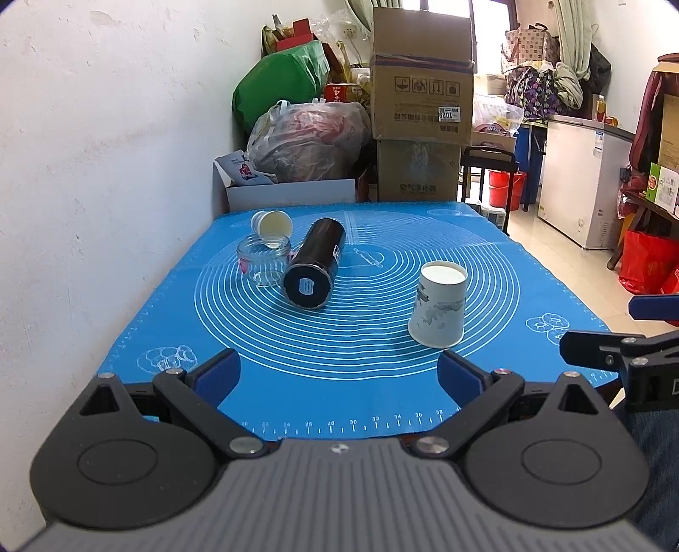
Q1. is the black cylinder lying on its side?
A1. Yes, on its side.

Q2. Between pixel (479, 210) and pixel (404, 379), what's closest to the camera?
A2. pixel (404, 379)

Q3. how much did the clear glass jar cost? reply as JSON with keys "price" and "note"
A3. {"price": null, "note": "can't tell the price from the photo"}

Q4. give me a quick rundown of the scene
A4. A gripper faces a table covered by a blue mat printed with white concentric rings. On it are two pale cups, a clear glass jar and a black cylinder. Cardboard boxes and stuffed plastic bags are piled at the far end, with a cluttered room behind.

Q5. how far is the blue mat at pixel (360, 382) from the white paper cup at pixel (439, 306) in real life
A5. Roughly 0.112 m.

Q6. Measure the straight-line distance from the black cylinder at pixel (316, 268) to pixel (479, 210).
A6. Straight line: 0.784 m.

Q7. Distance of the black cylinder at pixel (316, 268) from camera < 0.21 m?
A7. Nope

